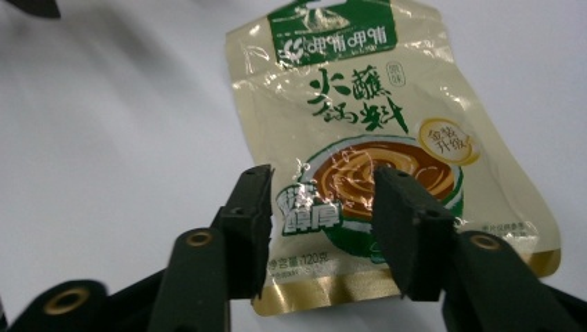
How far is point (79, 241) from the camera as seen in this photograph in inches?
6.31

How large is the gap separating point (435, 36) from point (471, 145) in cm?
8.2

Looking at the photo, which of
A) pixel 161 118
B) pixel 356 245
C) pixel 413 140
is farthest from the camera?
pixel 161 118

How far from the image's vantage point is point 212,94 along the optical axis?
193 mm

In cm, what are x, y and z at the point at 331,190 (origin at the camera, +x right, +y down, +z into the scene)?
(1.6, 1.0, 12.7)

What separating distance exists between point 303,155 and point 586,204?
0.408ft

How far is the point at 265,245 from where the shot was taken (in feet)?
0.258

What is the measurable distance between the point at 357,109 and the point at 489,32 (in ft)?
0.335

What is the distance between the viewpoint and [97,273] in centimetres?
15.1

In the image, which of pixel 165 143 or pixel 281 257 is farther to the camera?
pixel 165 143

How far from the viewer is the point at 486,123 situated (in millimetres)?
153

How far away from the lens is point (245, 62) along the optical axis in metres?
0.186

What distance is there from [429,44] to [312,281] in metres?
0.155

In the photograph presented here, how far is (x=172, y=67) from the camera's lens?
211mm

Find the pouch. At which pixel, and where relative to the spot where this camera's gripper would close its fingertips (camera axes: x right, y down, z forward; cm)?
(360, 139), offset (2.3, -1.9, 2.8)

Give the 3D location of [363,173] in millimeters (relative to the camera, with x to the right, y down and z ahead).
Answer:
(30, 3, 129)

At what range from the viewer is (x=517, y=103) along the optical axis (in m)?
0.156

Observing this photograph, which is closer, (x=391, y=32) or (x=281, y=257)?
(x=281, y=257)
